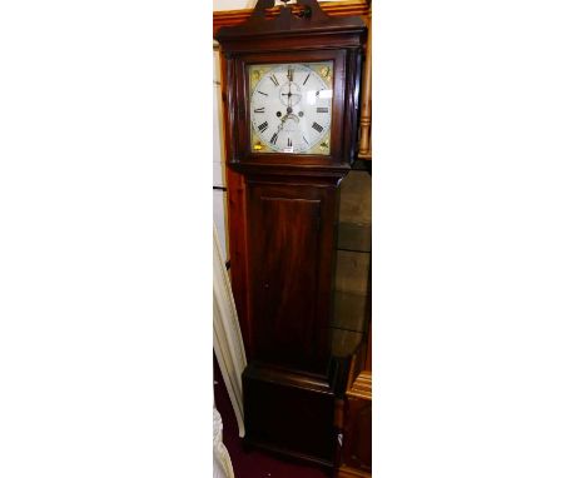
<question>From this vantage point, how far off is the clock dial @ (x=291, y=108) in m?</question>
<answer>1.67</answer>
<question>From this vantage point, how far off is the rectangular door panel in m?</question>
<answer>1.87</answer>
<question>Is the clock dial @ (x=291, y=108) small enough across to fit a 0.2 meters opening? Write 1 for yes and 0 for no.</question>
<answer>0</answer>
<question>What would the rectangular door panel measure tip to tip in m?</question>
<answer>0.78</answer>
